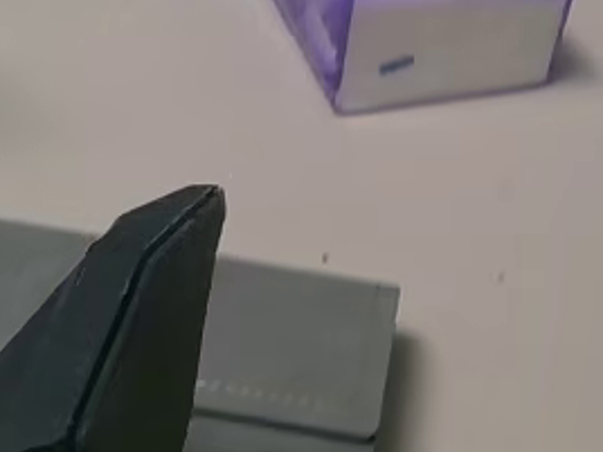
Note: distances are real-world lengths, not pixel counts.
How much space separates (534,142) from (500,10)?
5.1 centimetres

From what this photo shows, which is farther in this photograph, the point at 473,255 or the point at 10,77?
the point at 10,77

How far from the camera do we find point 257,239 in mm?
276

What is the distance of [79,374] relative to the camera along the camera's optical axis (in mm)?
86

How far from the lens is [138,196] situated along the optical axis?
11.38 inches

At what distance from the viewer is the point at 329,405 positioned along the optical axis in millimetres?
199

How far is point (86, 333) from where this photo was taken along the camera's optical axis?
0.297 ft

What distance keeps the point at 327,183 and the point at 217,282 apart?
0.278 feet

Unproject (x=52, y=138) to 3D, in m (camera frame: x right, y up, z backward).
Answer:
(-0.085, 0.031, -0.310)

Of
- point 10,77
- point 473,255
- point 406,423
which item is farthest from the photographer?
point 10,77

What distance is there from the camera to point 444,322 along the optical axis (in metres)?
0.256

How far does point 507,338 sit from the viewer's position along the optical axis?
0.253 m

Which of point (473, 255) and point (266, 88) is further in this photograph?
point (266, 88)

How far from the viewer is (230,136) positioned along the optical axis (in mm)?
317

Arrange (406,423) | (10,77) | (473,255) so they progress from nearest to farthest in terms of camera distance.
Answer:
(406,423) → (473,255) → (10,77)

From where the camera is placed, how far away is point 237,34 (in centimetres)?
36.9

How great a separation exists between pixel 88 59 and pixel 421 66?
130mm

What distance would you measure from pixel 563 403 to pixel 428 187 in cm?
9.2

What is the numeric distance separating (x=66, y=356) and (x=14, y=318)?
0.438ft

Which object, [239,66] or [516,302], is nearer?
[516,302]

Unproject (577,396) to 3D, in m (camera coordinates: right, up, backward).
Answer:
(0.074, -0.045, -0.239)

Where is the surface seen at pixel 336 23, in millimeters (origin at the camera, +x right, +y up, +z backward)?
(12, 72, -307)
